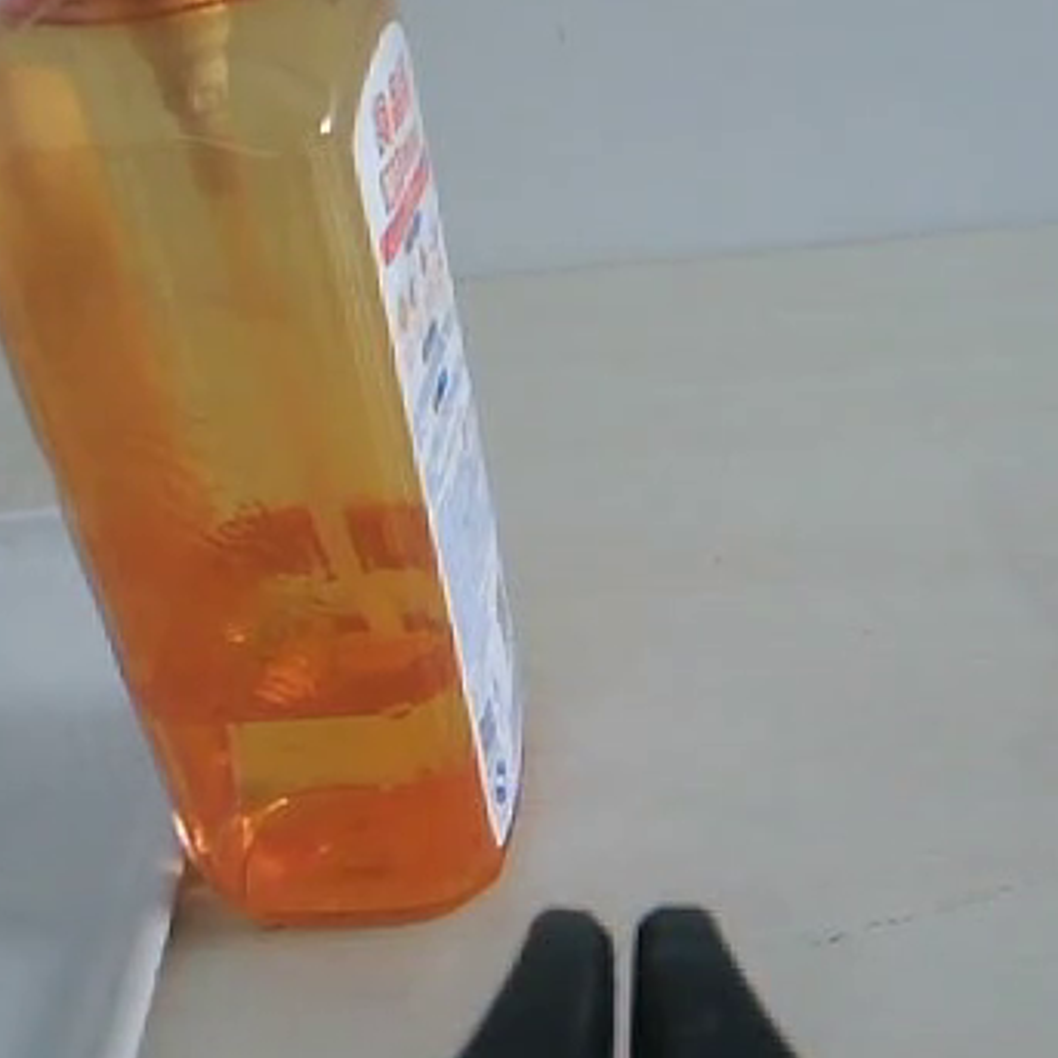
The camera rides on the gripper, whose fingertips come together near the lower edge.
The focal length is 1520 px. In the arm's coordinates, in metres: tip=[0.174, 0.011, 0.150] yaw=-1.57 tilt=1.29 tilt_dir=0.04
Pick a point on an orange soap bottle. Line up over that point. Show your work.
Orange soap bottle: pixel (263, 458)
Where the gripper would land: below the image
Gap right in the image ~ -0.076 m
Gap up in the image ~ 0.171 m
Image right, in the arm's axes = (cos(yaw), sin(yaw)) = (cos(-1.57), sin(-1.57)) = (0.001, -1.000)
Image up, in the arm's axes = (-sin(yaw), cos(yaw)) = (1.000, 0.001)
Move = gap right * image right + gap up * image up = -0.076 * (0.001, -1.000) + 0.171 * (1.000, 0.001) = (0.171, 0.076) m
New position = tip + move = (0.174, 0.011) + (0.171, 0.076) = (0.345, 0.087) m
Distance to move = sqrt(0.171**2 + 0.076**2) = 0.187 m
Lined up before moving (within 0.02 m)? 0.187 >= 0.02, so no
